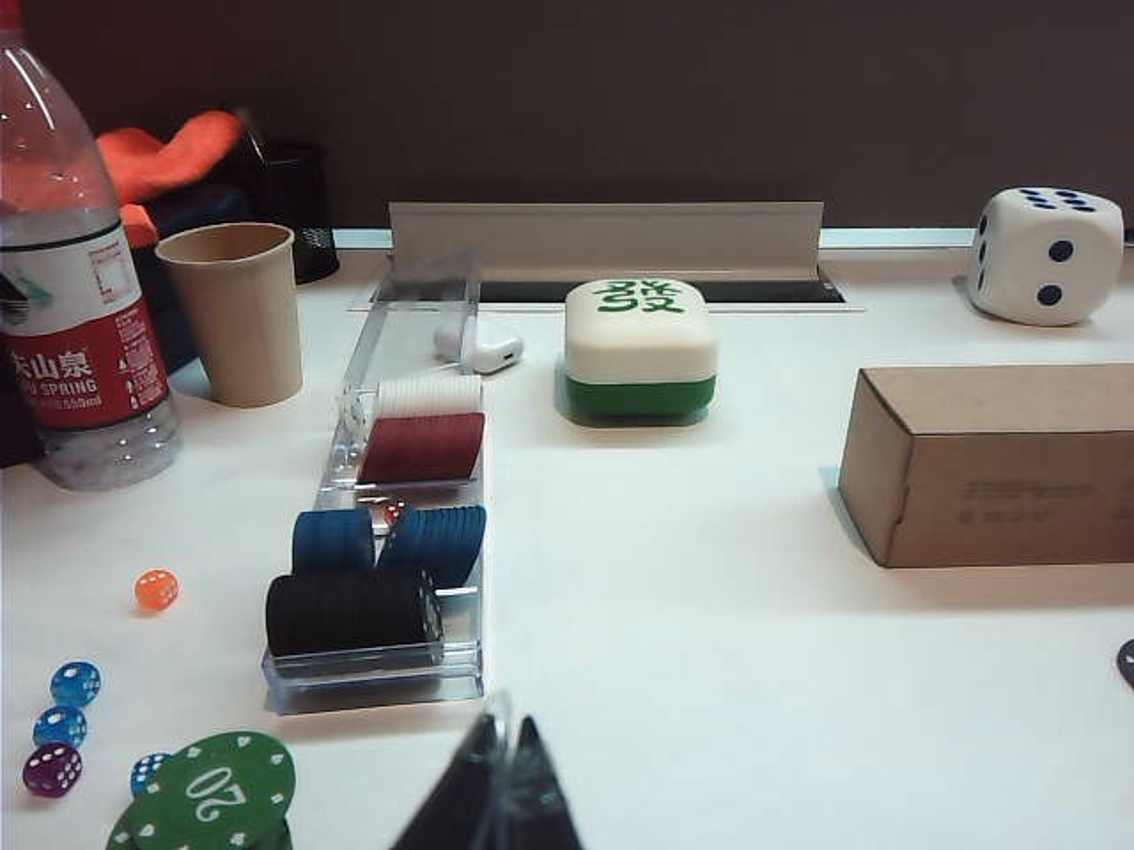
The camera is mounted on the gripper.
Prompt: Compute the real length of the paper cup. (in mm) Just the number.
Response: 109

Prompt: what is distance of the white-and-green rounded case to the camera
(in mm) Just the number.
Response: 434

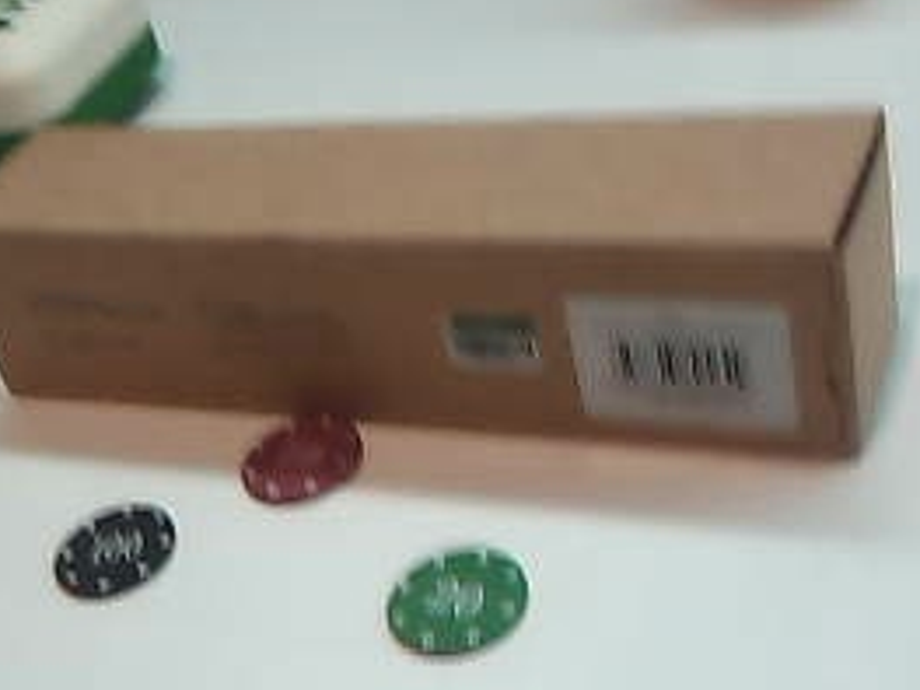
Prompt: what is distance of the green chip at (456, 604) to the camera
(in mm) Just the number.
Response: 424

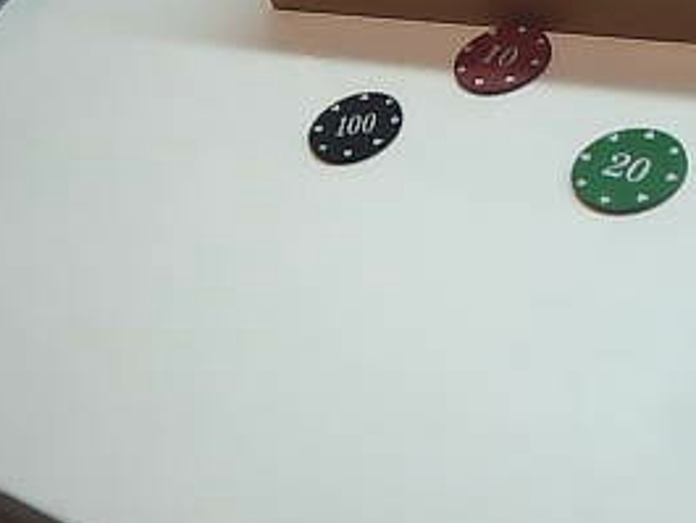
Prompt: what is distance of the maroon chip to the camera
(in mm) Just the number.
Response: 462

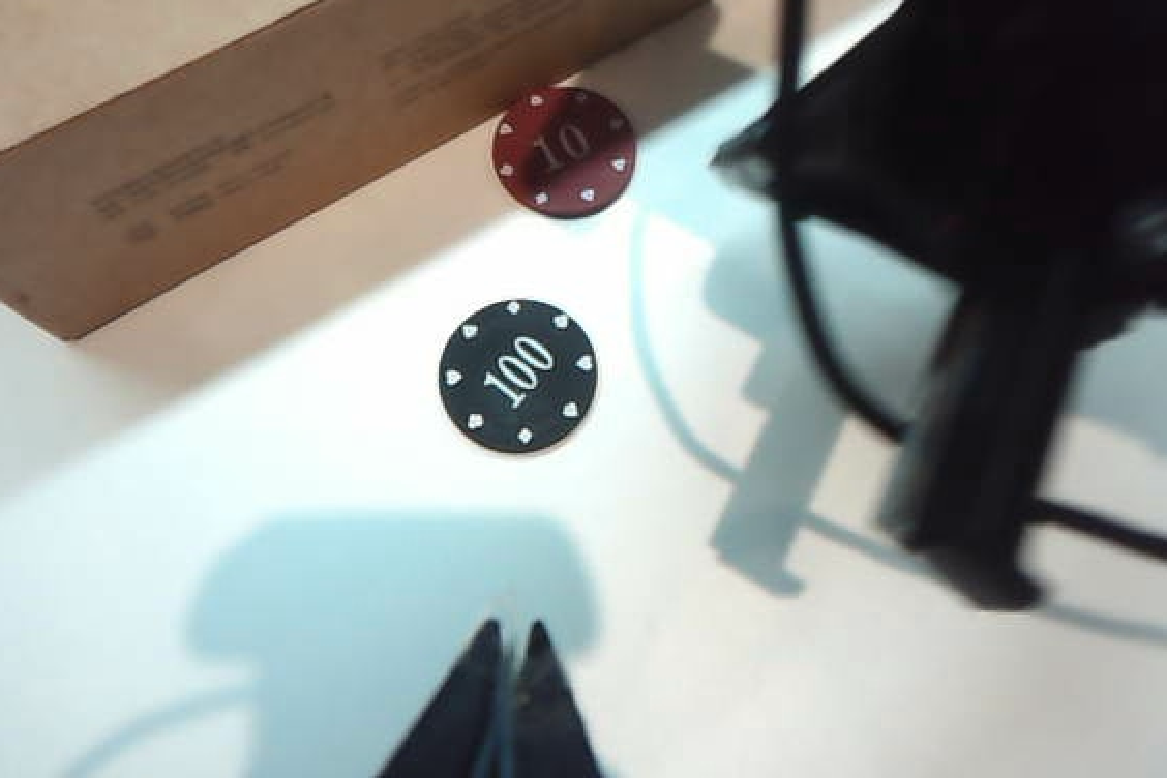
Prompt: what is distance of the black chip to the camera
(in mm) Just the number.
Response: 226

